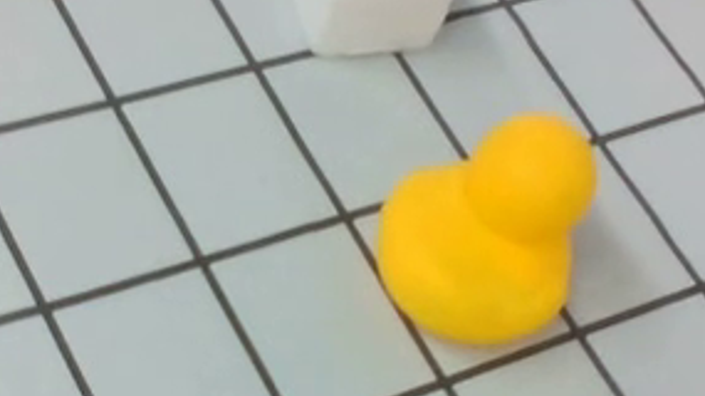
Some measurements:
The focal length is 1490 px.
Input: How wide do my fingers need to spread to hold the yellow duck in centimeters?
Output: 4.5 cm.
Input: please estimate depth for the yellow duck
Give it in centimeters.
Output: 35.2 cm.
